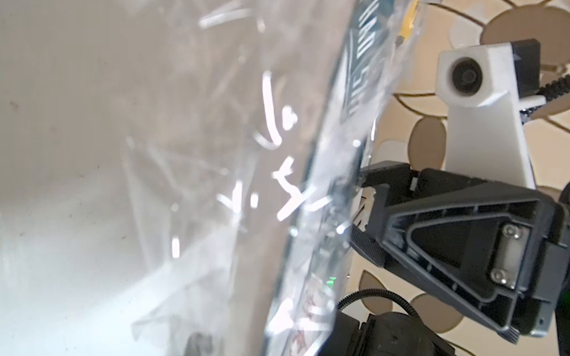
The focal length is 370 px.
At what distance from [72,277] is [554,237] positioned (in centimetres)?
23.4

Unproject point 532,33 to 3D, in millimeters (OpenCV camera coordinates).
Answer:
(338, -192, 566)

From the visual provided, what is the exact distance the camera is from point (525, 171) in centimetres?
25.0

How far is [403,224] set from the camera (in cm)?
20.5

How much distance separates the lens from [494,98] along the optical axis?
9.75 inches

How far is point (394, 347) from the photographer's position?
40.8 centimetres

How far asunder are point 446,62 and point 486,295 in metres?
0.133

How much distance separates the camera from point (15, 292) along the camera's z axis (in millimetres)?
110

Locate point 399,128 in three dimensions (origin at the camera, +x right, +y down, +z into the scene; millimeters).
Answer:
(188, -82, 667)

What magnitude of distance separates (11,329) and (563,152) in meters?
0.677

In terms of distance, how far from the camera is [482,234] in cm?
21.8

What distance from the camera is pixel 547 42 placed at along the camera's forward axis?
56.3 centimetres

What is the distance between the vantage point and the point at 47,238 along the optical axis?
115mm

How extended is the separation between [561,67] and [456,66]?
0.415 m

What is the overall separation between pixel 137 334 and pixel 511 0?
2.059 feet

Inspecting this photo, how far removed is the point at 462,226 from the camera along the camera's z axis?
0.221 meters

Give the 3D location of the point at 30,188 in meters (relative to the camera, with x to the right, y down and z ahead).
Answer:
(-0.079, 0.003, 0.103)
